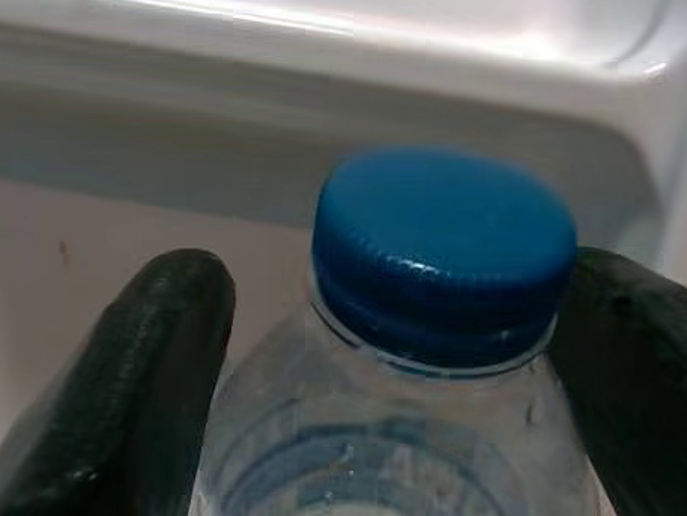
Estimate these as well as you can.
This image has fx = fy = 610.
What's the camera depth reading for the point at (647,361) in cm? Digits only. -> 7.7
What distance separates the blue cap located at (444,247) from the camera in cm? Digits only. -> 6.6
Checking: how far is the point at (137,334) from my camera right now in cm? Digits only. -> 6.5
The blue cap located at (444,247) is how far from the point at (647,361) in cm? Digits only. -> 3.2
